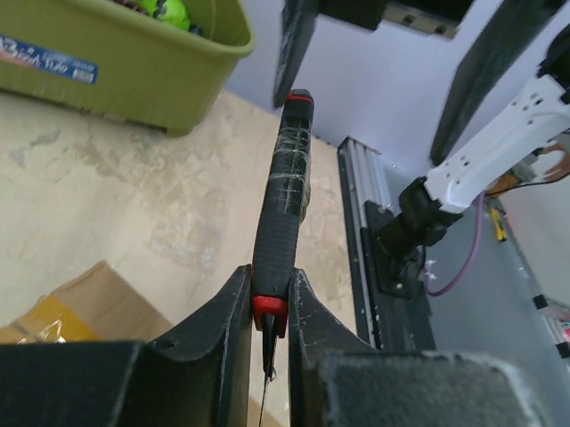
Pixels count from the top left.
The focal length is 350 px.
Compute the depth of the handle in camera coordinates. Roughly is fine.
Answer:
0.15 m
